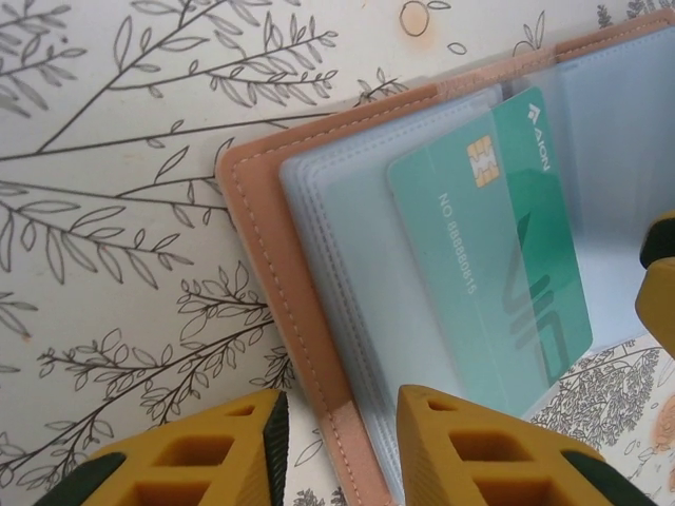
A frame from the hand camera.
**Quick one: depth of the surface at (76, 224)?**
The surface at (76, 224) sits about 7.6 cm away.

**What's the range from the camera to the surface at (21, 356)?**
The depth is 7.5 cm.

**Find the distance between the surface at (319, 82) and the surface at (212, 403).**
That's roughly 7.6 cm.

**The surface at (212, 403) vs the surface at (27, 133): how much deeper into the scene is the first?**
by 2.3 cm

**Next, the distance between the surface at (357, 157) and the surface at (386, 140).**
Looks like 0.8 cm.

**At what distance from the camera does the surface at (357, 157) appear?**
Estimated at 8.6 cm.

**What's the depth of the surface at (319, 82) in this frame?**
The camera is 9.2 cm from the surface at (319, 82).

